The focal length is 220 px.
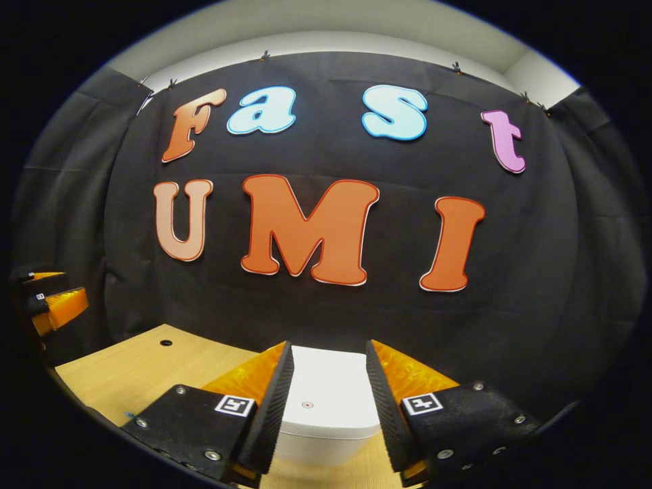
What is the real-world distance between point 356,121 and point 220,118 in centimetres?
44.7

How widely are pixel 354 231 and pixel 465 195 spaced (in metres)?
0.326

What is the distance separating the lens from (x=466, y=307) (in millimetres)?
523

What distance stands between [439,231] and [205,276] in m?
0.735

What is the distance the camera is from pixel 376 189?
51.8cm

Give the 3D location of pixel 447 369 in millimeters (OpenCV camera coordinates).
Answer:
(434, 503, 562)

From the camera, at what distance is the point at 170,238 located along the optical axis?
0.642m

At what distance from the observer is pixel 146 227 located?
65.7 centimetres

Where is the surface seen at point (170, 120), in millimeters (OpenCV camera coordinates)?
(-637, -586, 572)

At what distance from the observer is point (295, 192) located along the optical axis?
1.828 ft

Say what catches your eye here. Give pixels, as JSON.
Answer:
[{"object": "bin", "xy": [324, 401]}, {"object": "desktop", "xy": [128, 374]}]

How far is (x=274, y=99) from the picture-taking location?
514 mm

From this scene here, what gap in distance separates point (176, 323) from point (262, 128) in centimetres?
94.3

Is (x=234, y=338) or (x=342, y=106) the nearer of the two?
(x=342, y=106)

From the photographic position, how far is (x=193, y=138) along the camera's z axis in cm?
57.0

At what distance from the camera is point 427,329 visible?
1.838ft
